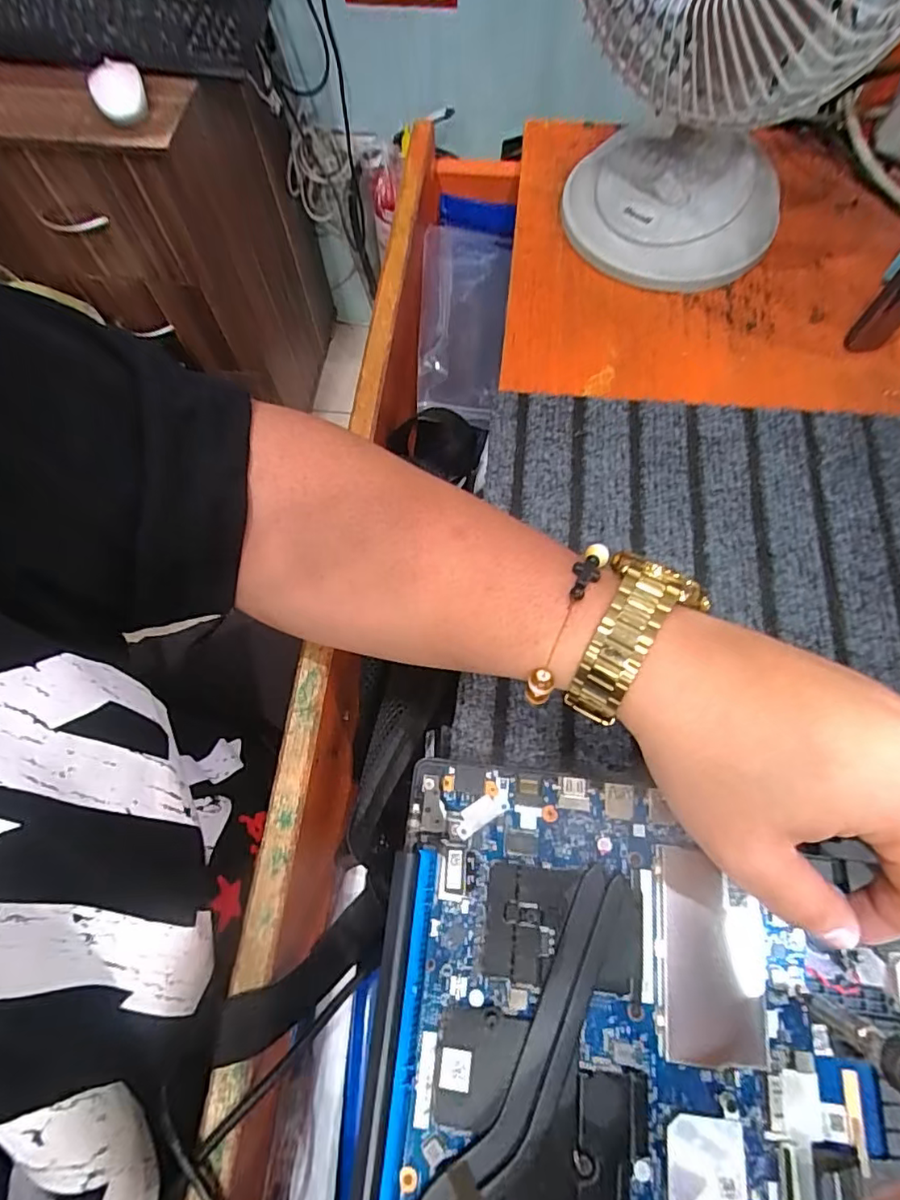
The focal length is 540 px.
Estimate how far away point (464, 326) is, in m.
0.445
